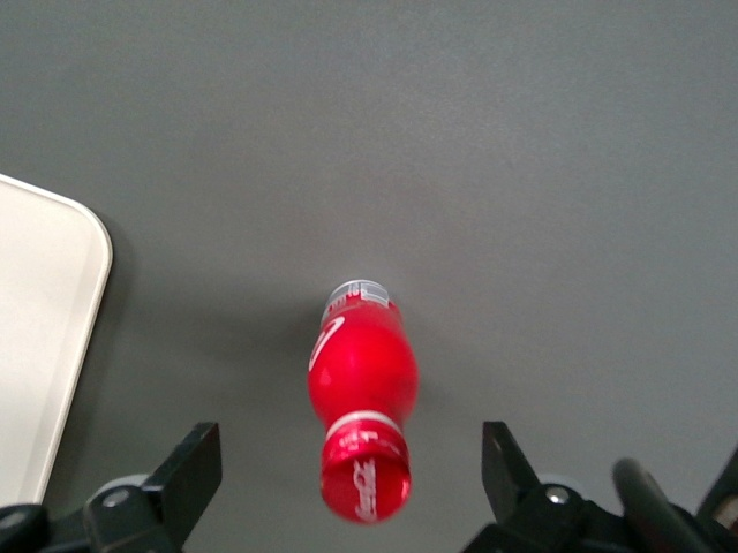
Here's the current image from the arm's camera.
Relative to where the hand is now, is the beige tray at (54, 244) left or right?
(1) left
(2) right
1
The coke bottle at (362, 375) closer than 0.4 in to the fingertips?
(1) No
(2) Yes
1
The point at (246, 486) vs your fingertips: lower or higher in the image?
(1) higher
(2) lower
2
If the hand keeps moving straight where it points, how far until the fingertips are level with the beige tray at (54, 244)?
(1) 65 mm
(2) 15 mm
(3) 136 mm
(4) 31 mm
3
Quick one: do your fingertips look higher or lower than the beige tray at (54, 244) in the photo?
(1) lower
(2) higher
1
